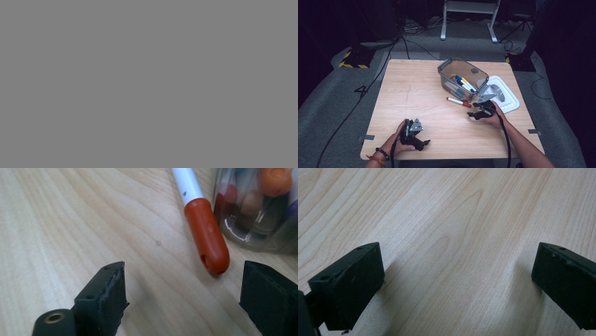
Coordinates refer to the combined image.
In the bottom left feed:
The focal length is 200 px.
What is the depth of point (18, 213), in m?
0.14
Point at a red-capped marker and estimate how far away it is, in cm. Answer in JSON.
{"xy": [197, 215], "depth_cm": 11.8}
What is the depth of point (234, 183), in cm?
12.3
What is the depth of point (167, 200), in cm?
14.3
